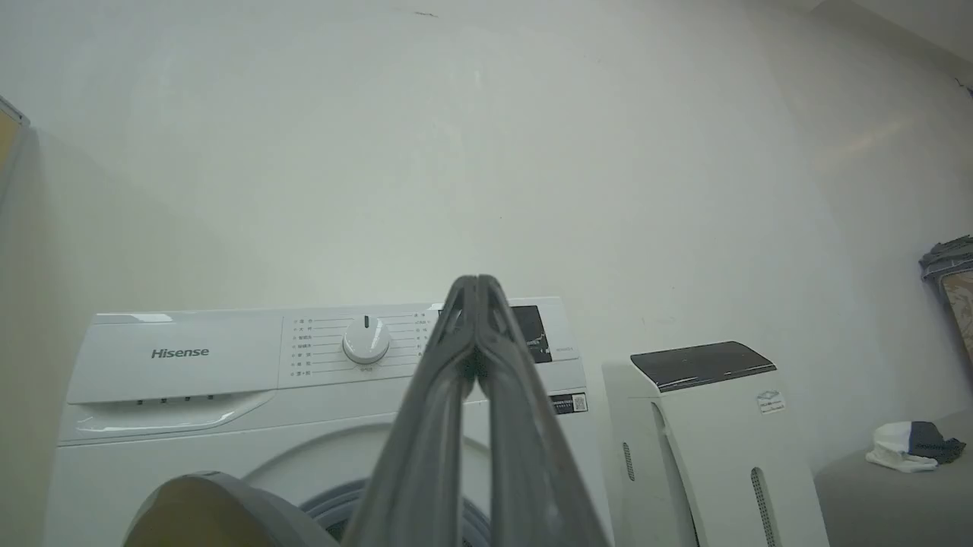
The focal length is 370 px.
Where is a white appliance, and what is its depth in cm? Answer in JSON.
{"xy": [717, 485], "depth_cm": 69.6}
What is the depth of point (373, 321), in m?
0.465
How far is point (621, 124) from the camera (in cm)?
122.2
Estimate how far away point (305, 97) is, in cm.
97.1
